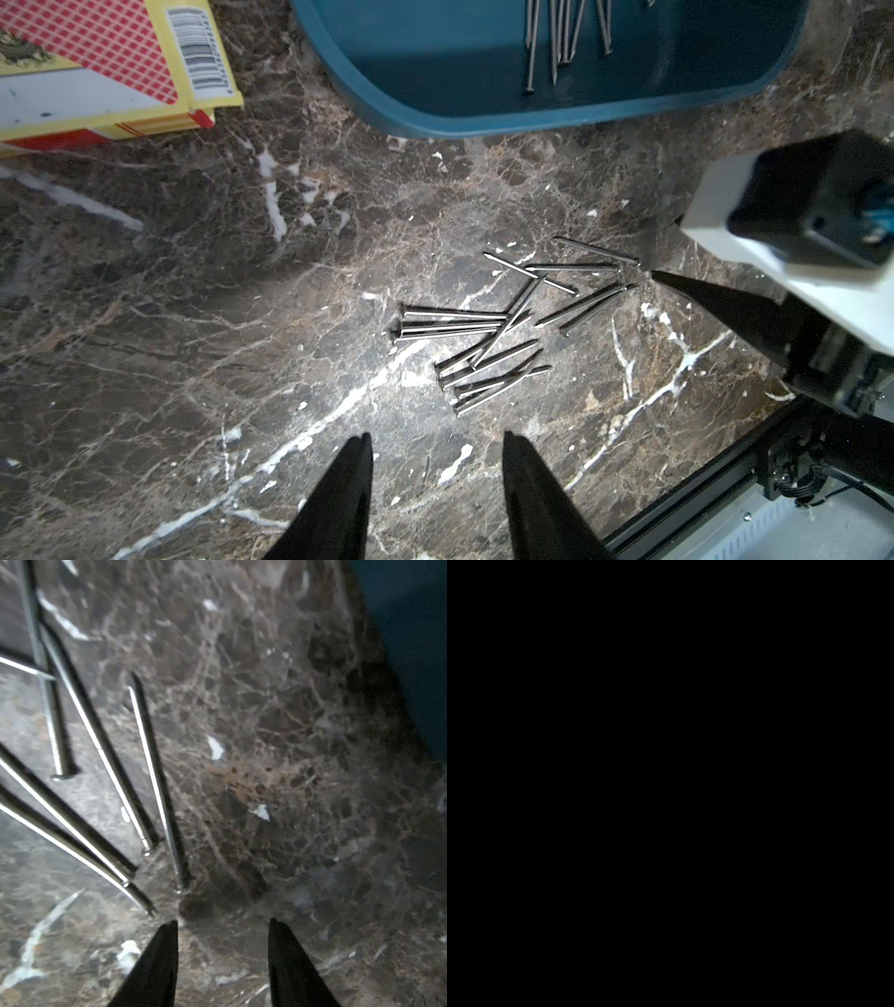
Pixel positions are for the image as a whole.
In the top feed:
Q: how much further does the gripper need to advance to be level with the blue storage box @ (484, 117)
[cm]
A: Roughly 5.7 centimeters.
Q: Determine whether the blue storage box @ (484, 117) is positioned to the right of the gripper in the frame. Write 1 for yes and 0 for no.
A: 1
